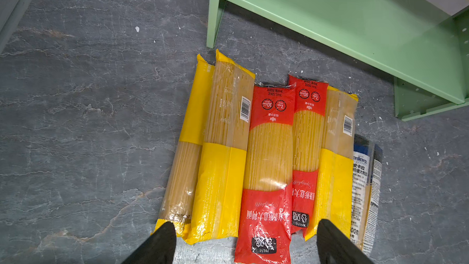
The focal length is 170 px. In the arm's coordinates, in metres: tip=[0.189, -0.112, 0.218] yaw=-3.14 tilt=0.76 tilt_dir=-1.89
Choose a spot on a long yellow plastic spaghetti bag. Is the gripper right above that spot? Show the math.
Long yellow plastic spaghetti bag: at (219, 188)
Where the gripper would land: (214, 202)
Offset right in the image ≈ 0.006 m
Offset up in the image ≈ 0.018 m
Image right, in the arm's axes = (cos(yaw), sin(yaw)) = (cos(-3.14), sin(-3.14)) = (-1.000, -0.002)
Image up, in the arm's axes = (-sin(yaw), cos(yaw)) = (0.002, -1.000)
Move = offset right × image right + offset up × image up = 0.006 × (-1.000, -0.002) + 0.018 × (0.002, -1.000) = (-0.006, -0.018) m
Target = tip + move = (0.189, -0.112) + (-0.006, -0.018) = (0.183, -0.130) m
Distance to move = √((-0.006)² + (-0.018)²) = 0.019 m
Lined up (within 0.02 m)? 0.019 < 0.02, so yes
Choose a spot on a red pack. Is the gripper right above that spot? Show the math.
Red pack: at (264, 240)
Where the gripper would land: (214, 202)
Offset right in the image ≈ 0.079 m
Offset up in the image ≈ -0.054 m
Image right, in the arm's axes = (cos(yaw), sin(yaw)) = (cos(-3.14), sin(-3.14)) = (-1.000, -0.002)
Image up, in the arm's axes = (-sin(yaw), cos(yaw)) = (0.002, -1.000)
Move = offset right × image right + offset up × image up = 0.079 × (-1.000, -0.002) + (-0.054) × (0.002, -1.000) = (-0.079, 0.054) m
Target = tip + move = (0.189, -0.112) + (-0.079, 0.054) = (0.110, -0.058) m
Distance to move = √((-0.079)² + 0.054²) = 0.096 m
Lined up (within 0.02 m)? 0.096 ≥ 0.02, so no
